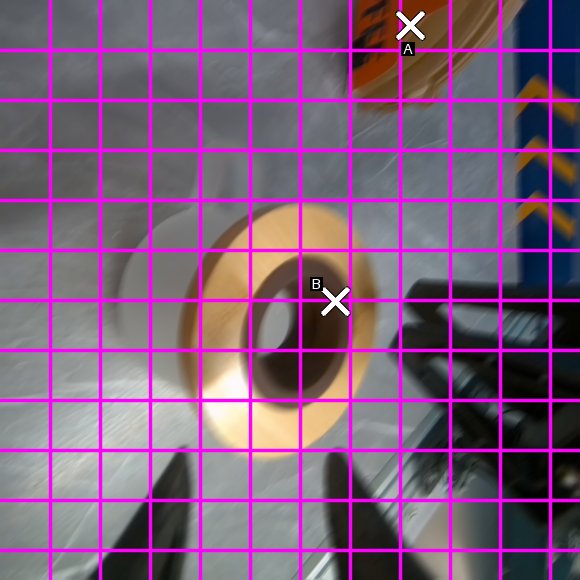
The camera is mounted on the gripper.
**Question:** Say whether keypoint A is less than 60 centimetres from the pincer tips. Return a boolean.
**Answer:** true

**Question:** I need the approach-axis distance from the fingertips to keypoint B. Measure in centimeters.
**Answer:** 6.4 centimetres

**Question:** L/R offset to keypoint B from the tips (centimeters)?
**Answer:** right 3.5 centimetres

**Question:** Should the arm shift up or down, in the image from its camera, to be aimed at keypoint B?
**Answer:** up

